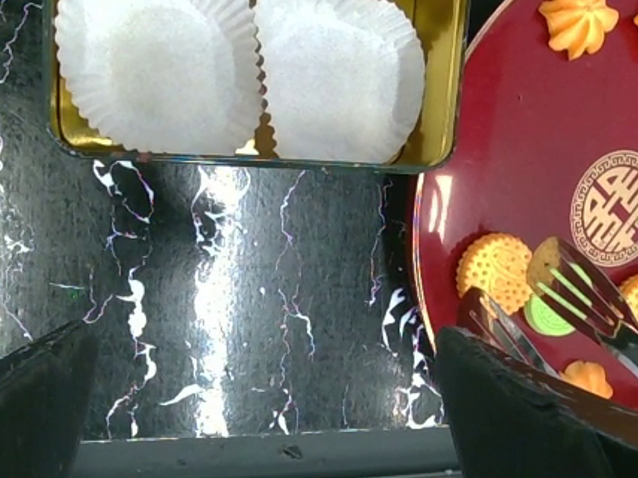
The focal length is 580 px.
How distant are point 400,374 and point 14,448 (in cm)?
26.4

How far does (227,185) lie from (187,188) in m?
0.020

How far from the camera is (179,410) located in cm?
29.5

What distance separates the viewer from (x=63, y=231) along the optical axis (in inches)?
10.34

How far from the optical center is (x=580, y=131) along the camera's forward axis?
34.8cm

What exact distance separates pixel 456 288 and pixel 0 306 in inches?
9.34

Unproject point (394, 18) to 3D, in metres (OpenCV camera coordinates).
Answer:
(0.035, -0.103, 0.277)

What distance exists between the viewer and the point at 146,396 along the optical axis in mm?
288

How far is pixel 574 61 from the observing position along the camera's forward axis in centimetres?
33.9

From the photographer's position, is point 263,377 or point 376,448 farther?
point 376,448

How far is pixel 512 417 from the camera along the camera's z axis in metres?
0.106

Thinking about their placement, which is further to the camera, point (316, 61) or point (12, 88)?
point (316, 61)

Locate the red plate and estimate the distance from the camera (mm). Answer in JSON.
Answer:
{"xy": [513, 122], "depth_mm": 332}

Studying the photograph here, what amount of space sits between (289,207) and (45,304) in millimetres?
128

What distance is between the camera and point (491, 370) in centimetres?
11.7

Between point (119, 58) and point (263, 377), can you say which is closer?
point (119, 58)

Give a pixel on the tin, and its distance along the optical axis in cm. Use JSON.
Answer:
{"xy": [456, 78], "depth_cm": 26.0}

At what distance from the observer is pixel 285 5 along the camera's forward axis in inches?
10.33

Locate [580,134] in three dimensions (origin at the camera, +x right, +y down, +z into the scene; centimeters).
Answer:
(15.0, -6.0, 34.8)
